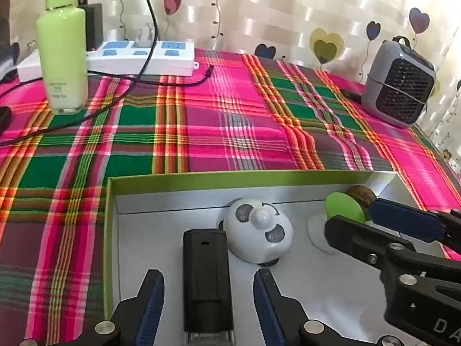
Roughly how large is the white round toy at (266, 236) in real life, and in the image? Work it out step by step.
Actual span ≈ 4.5 cm
Endpoints: (223, 218), (290, 246)
Span in pixels = sqrt((290 - 223)^2 + (246 - 218)^2) = 73 px
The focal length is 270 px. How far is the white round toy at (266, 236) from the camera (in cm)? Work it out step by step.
Distance = focal length * actual span / span in pixels = 270 * 4.5 / 73 = 16.6 cm
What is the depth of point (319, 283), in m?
0.16
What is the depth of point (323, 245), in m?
0.18
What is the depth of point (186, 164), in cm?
20.9
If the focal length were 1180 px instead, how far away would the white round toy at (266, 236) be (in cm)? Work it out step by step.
Distance = focal length * actual span / span in pixels = 1180 * 4.5 / 73 = 72.7 cm
